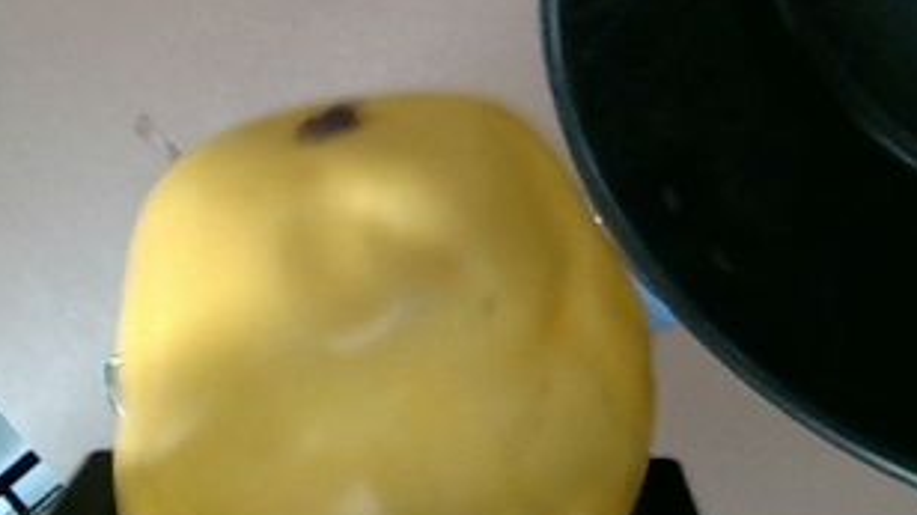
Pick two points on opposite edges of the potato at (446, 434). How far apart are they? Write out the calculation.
Real size: about 6.7 cm
Opposite edges: (117, 434), (650, 434)
Apparent size = 650 - 117 = 533 px
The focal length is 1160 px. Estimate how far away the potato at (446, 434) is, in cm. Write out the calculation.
Distance = focal length * real size / apparent size = 1160 * 6.7 / 533 = 14.6 cm
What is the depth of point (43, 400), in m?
1.01
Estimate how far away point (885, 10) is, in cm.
28.2
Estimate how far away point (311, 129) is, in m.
0.16
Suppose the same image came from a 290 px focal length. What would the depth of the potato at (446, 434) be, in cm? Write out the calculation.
Distance = focal length * real size / apparent size = 290 * 6.7 / 533 = 3.6 cm
